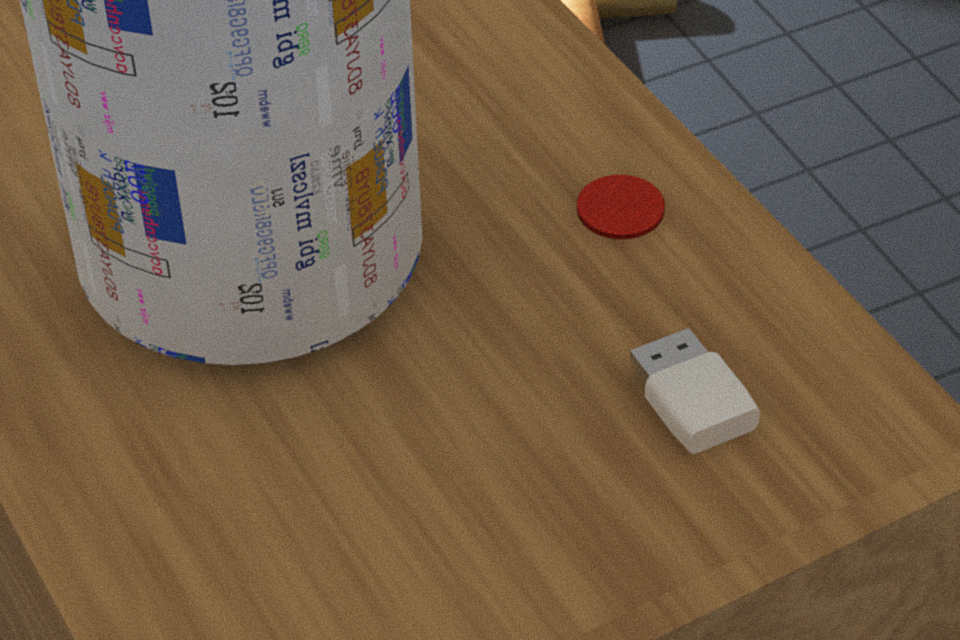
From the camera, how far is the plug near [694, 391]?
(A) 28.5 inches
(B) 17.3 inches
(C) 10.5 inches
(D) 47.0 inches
(B)

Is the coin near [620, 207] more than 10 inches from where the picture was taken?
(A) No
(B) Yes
(B)

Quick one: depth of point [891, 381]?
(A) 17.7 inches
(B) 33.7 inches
(A)

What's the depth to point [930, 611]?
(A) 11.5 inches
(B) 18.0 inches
(B)

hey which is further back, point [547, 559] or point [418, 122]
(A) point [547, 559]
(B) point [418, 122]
(B)

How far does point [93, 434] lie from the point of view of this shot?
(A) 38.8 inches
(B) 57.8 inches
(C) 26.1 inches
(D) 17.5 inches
(D)

